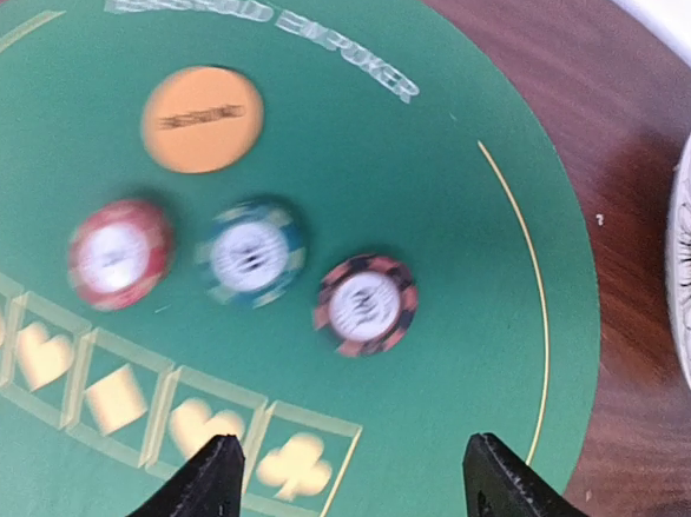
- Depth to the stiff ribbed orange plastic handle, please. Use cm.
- This photo doesn't show any stiff ribbed orange plastic handle.
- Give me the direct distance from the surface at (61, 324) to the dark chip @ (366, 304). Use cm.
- 14.5 centimetres
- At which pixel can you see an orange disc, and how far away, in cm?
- (202, 117), 16.2 centimetres
